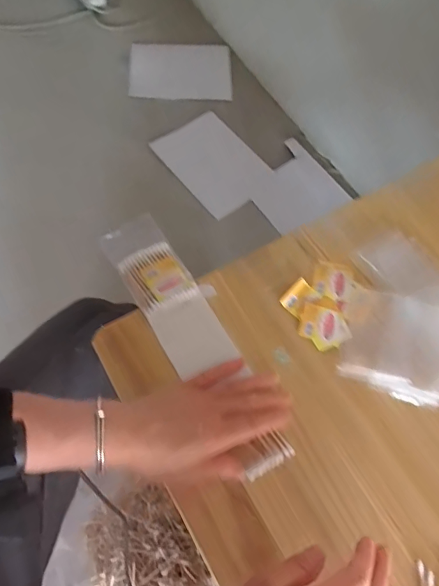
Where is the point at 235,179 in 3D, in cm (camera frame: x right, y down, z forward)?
(4.3, -29.9, 118.0)

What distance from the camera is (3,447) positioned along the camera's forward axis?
309mm

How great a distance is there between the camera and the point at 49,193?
129.0 cm

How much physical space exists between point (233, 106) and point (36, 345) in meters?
1.028

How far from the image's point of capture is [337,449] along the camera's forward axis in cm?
42.3

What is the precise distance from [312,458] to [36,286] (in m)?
1.100

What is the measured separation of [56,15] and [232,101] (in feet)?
2.249

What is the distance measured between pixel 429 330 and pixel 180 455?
0.946 feet

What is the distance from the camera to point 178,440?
365mm

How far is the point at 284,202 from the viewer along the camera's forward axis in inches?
47.49

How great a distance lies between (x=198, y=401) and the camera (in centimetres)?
38.9

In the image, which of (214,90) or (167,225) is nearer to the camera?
(167,225)

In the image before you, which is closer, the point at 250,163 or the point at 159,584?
the point at 159,584

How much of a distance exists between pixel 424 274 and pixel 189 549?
521 mm

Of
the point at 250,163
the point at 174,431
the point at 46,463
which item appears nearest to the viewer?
the point at 46,463

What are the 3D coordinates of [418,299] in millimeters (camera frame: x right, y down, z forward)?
(214, 7, 480)

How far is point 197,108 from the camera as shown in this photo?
127.2 cm

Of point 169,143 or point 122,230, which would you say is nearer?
point 122,230

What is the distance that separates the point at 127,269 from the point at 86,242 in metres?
0.865

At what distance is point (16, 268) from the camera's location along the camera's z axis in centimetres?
128.3

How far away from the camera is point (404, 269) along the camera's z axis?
1.623ft

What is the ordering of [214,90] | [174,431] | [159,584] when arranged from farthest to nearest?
[214,90] → [159,584] → [174,431]

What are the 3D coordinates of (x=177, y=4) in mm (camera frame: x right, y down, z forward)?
(-150, -1020, 1577)
